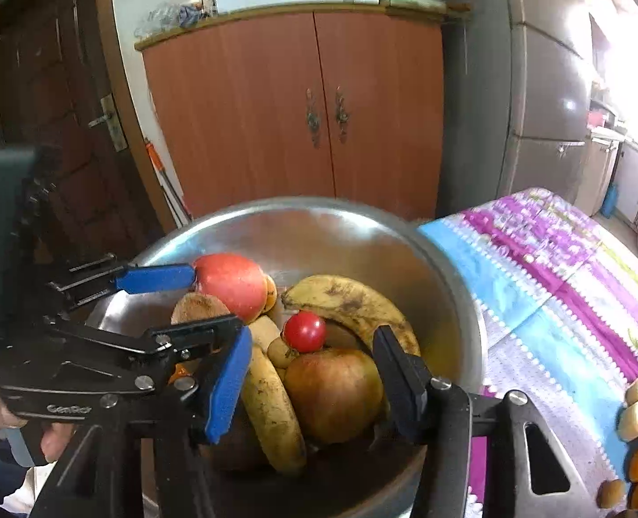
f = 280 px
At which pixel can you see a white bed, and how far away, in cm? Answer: I don't see any white bed in this image.
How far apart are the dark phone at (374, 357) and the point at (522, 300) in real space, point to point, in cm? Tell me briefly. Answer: I don't see a dark phone.
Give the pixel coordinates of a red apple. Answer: (230, 285)
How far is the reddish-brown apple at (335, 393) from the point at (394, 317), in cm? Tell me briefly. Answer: roughly 6.6 centimeters
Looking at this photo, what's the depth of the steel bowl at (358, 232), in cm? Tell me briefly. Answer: 24.2 centimeters or so.
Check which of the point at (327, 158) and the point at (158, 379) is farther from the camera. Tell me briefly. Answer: The point at (327, 158), by depth.
